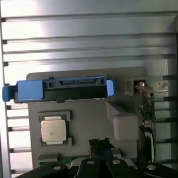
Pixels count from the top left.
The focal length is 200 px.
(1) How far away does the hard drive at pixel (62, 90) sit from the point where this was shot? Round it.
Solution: 22 cm.
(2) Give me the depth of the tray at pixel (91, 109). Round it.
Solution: 37 cm.
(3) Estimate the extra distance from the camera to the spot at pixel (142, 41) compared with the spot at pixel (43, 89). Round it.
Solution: 16 cm.
